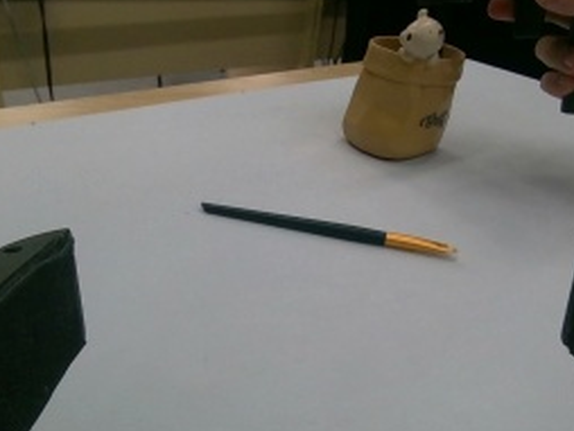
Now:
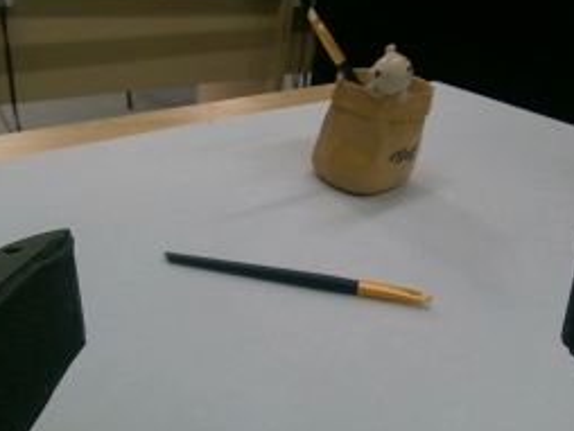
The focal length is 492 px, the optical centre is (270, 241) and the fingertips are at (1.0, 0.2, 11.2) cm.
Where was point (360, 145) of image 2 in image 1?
[390, 109]
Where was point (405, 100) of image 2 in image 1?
[436, 64]
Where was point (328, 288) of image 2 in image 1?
[356, 238]
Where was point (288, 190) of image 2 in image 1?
[319, 154]
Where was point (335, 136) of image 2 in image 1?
[366, 101]
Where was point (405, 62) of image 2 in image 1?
[437, 25]
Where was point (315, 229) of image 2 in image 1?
[345, 187]
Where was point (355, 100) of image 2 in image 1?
[386, 65]
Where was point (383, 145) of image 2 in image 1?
[413, 109]
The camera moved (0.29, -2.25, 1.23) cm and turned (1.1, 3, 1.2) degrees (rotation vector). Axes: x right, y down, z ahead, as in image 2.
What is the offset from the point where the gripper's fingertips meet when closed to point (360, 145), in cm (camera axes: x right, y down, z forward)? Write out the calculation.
Match in image 1: (390, 109)
Lens distortion: small
Without the rotation = (390, 109) rotated by (-1.1, -3, -1.2) degrees = (360, 118)
Parallax in y = 118 - 145 = -27 px
Pixels from centre = 118 - 241 = -123 px
Depth = (focal length * move down - pixels from centre * move ahead) / parallax = (492 * (-2.25) - (-123) * 1.23) / (-27) = (-1107 - (-151.29)) / (-27) = -955.71 / (-27) = 35.4 cm
Right of the camera = (x - centre x) * depth / focal length = (360 - 270) * 35.4 / 492 = 6.5 cm
Down from the camera = (y - centre y) * depth / focal length = (145 - 241) * 35.4 / 492 = -6.9 cm
From the fingertips = (right, down, depth) - fingertips = (6.5, -6.9, 35.4) - (1.0, 0.2, 11.2) = (5.5, -7.1, 24.2) cm
Between the fingers? no
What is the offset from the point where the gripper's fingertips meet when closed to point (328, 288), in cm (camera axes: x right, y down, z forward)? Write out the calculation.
Match in image 1: (356, 238)
Lens distortion: small
Without the rotation = (356, 238) rotated by (-1.1, -3, -1.2) degrees = (330, 246)
Parallax in y = 246 - 288 = -42 px
Pixels from centre = 246 - 241 = 5 px
Depth = (focal length * move down - pixels from centre * move ahead) / parallax = (492 * (-2.25) - 5 * 1.23) / (-42) = (-1107 - 6.15) / (-42) = -1113.15 / (-42) = 26.5 cm
Right of the camera = (x - centre x) * depth / focal length = (328 - 270) * 26.5 / 492 = 3.1 cm
Down from the camera = (y - centre y) * depth / focal length = (288 - 241) * 26.5 / 492 = 2.5 cm
From the fingertips = (right, down, depth) - fingertips = (3.1, 2.5, 26.5) - (1.0, 0.2, 11.2) = (2.1, 2.3, 15.3) cm
Between the fingers? no
